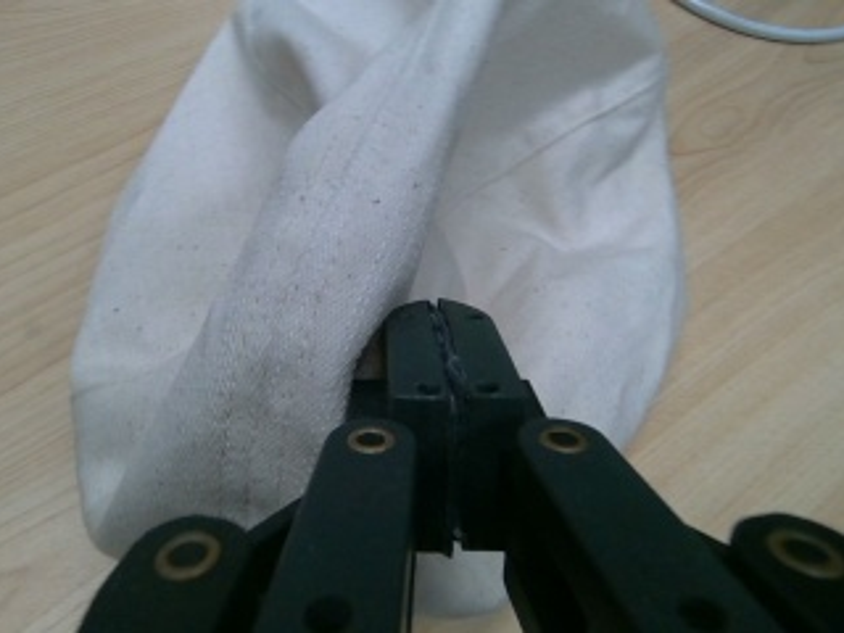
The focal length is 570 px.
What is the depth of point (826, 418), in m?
0.184
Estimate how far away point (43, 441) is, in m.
0.173
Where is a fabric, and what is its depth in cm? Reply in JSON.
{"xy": [407, 151], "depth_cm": 11.0}
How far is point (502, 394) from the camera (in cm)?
8.1
